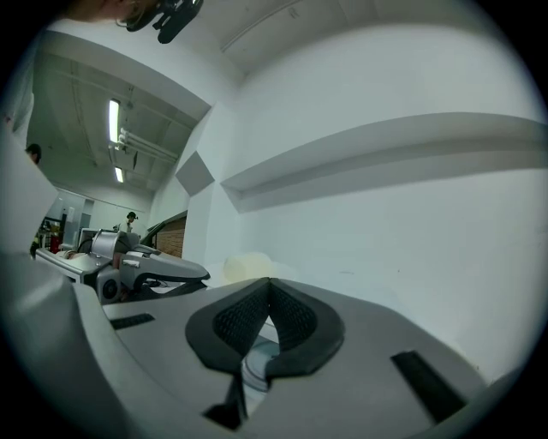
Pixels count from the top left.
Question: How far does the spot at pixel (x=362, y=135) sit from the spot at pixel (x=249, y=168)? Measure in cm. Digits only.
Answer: 47.5

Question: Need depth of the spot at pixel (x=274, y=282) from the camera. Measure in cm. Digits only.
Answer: 9.8

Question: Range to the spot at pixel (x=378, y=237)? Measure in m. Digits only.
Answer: 0.360

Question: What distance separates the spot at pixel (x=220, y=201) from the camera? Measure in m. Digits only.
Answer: 0.701

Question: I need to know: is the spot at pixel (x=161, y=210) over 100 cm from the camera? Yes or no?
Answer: yes

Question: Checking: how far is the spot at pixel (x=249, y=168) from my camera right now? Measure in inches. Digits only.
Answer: 22.7

